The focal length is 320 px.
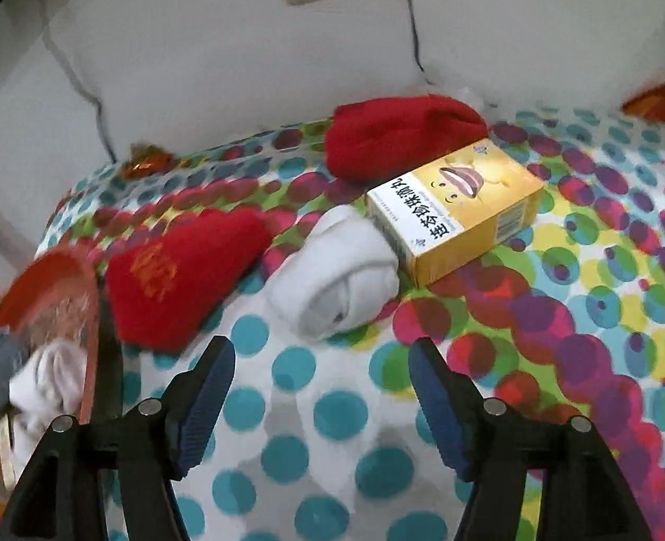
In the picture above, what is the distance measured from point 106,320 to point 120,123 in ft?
0.799

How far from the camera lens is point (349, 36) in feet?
0.665

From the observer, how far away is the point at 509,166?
14.9cm

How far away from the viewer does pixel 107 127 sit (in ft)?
0.952

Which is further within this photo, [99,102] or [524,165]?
[99,102]

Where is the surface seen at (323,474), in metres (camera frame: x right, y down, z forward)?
(-0.003, 0.088, 0.121)

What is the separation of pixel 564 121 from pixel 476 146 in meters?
0.127

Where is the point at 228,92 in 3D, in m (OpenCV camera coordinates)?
(-0.096, -0.163, 0.256)

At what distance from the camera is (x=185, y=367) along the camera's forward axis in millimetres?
169

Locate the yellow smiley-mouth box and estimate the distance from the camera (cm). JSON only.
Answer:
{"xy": [456, 204], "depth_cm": 14.5}

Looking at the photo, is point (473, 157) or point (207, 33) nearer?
point (473, 157)

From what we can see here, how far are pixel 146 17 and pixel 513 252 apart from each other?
0.336 m

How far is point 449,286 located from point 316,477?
11.0cm

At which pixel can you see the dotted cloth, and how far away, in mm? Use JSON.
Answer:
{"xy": [338, 481], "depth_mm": 117}

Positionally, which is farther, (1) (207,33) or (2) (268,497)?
(1) (207,33)

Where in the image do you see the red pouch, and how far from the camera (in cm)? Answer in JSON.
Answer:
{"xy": [180, 278], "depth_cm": 16.3}

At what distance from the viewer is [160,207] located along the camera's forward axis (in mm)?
268

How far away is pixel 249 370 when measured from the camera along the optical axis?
0.159 meters

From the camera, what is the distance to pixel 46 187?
388mm

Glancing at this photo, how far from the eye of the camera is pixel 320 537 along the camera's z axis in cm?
10.3
